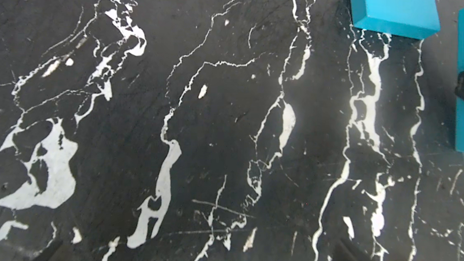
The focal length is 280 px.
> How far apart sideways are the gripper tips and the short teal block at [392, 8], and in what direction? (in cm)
right: 13.0 centimetres
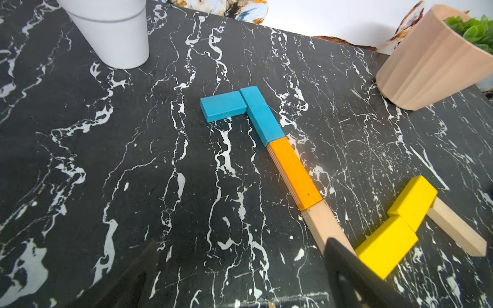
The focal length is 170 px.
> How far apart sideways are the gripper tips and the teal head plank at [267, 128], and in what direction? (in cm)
right: 3.6 centimetres
